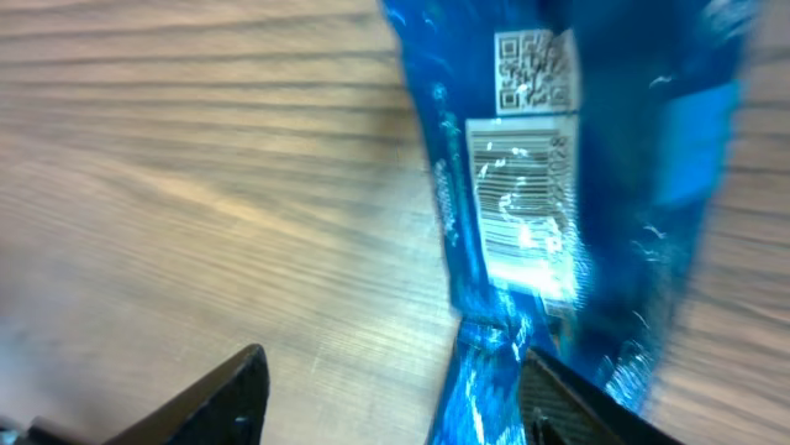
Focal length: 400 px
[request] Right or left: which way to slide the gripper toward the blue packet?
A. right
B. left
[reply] A
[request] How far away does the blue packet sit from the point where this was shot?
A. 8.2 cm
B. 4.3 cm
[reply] A
